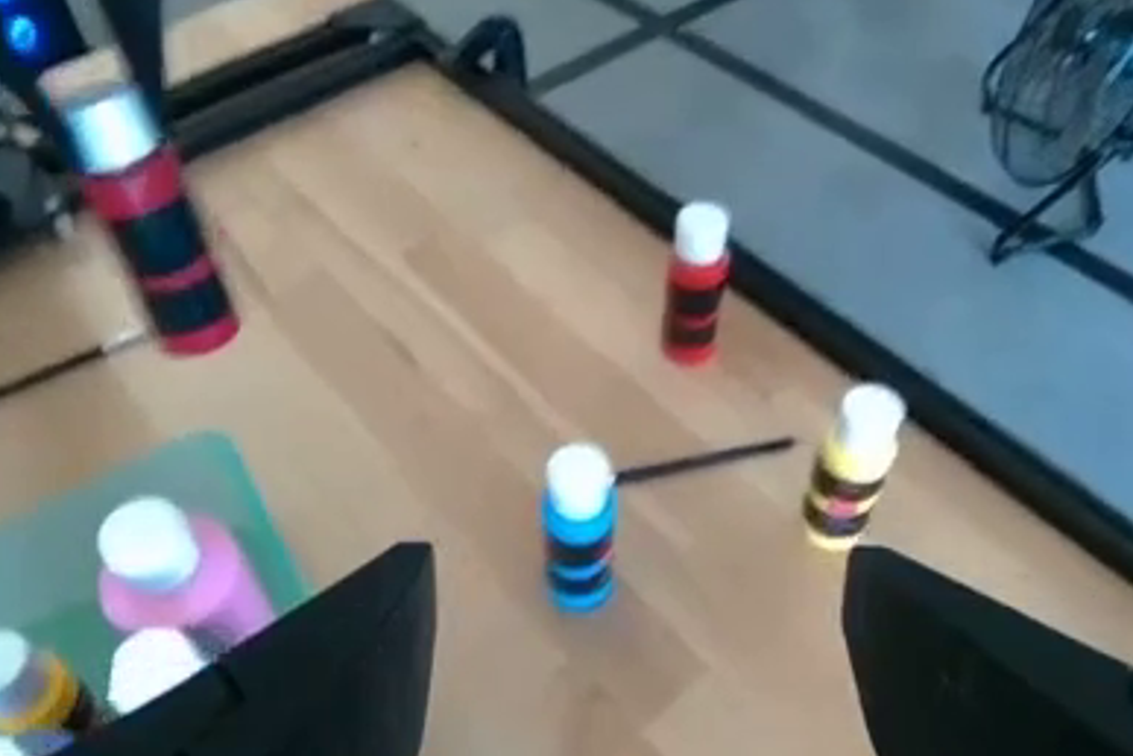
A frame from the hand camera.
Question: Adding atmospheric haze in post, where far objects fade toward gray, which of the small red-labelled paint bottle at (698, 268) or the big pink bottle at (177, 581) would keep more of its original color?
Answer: The big pink bottle

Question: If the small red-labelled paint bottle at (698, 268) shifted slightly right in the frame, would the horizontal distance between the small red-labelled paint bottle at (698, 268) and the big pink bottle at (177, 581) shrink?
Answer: No

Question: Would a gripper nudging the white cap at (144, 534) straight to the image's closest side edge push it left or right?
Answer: Left

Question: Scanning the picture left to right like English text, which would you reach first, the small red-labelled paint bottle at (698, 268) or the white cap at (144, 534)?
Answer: The white cap

